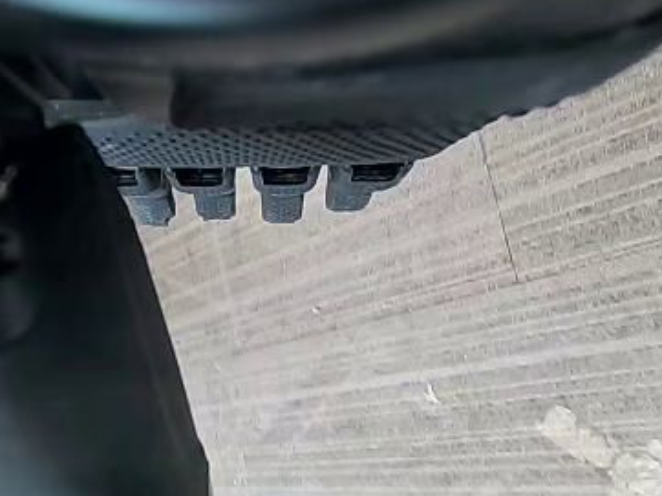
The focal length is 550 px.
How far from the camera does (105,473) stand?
0.182 ft

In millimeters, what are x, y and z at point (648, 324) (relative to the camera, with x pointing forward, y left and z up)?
(594, -306, -79)

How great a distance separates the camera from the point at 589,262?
623 mm

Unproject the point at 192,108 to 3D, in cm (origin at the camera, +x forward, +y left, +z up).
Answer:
(6.2, 1.5, 1.5)

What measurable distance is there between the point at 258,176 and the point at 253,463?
86.8 centimetres

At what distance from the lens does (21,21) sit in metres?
0.048

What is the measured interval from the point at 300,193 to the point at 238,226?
0.788 m

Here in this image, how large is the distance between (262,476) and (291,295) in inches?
12.46

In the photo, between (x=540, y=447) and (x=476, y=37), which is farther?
(x=540, y=447)

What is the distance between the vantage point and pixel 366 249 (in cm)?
76.8

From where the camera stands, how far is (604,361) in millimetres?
614

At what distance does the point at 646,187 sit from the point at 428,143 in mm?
583

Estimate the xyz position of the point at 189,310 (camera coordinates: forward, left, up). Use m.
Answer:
(0.977, 0.260, -0.112)

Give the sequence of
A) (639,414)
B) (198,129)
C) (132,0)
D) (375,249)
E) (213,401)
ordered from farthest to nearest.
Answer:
(213,401) → (375,249) → (639,414) → (198,129) → (132,0)

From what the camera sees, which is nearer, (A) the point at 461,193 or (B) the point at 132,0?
(B) the point at 132,0

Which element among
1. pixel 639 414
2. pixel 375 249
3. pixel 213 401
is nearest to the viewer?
pixel 639 414

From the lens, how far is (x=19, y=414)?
4.9 cm

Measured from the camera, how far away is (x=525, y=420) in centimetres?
65.7

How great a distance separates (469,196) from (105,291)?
664mm

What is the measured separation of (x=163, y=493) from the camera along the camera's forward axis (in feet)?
0.206

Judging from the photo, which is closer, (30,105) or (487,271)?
(30,105)

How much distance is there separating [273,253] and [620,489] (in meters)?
0.527

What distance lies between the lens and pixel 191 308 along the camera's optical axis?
3.208 ft
